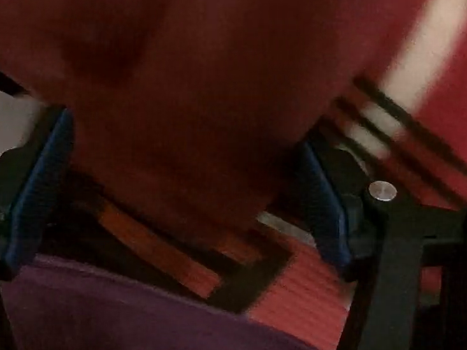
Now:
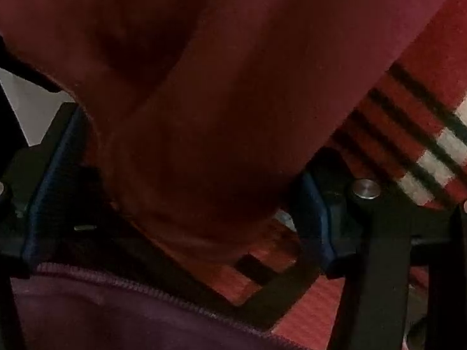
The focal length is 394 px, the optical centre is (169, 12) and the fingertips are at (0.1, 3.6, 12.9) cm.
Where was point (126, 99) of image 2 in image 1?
[98, 100]
